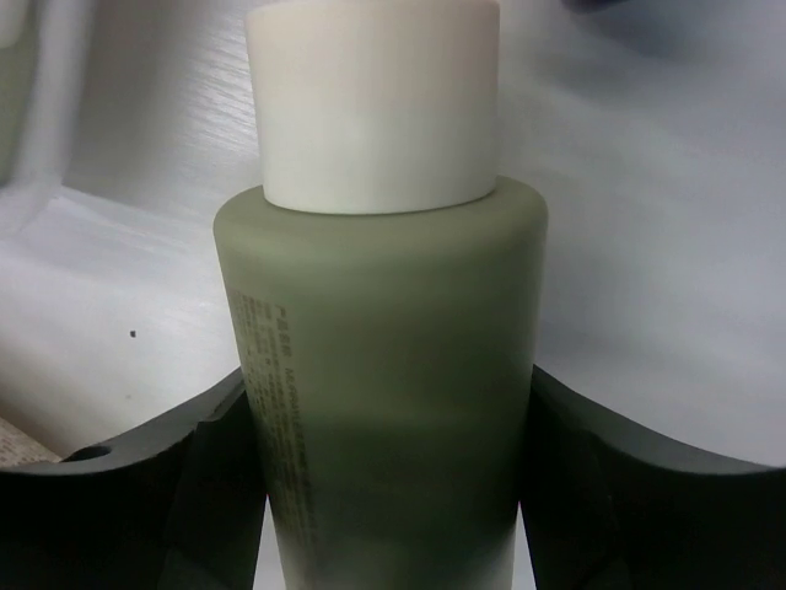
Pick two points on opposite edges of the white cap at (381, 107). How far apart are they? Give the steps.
True size ~ 4.0 cm
Edge pixels: (256, 107), (496, 107)
Size in pixels = 496 - 256 = 240 px
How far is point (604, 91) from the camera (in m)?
0.13
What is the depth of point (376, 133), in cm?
7.0
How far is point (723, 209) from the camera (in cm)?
14.1
